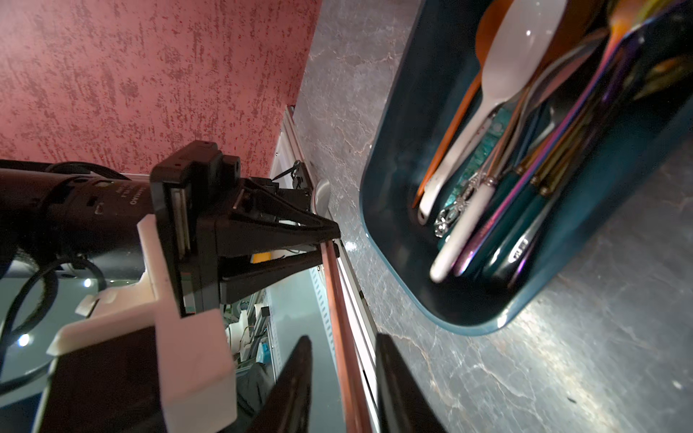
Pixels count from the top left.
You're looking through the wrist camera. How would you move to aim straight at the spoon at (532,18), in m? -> 0.118 m right, then 0.121 m up
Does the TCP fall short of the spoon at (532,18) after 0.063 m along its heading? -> Yes
